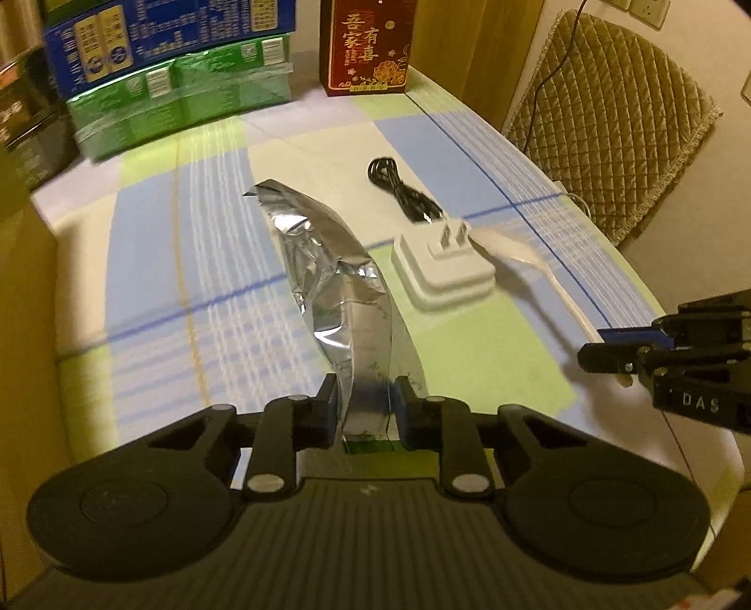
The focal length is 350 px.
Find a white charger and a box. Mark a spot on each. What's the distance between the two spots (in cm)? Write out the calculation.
White charger: at (441, 272), depth ≈ 22.2 cm
Box: at (366, 36), depth ≈ 31.5 cm
Difference across the image ≈ 28.3 cm
Depth difference = 31.5 - 22.2 = 9.3 cm
Total distance = sqrt(difference across the image^2 + depth difference^2) = sqrt(28.3^2 + 9.3^2) = 29.8 cm
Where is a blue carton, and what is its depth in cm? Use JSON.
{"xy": [168, 32], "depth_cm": 22.9}
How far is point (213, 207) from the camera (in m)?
0.27
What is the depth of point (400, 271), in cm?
24.3
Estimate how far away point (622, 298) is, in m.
0.26
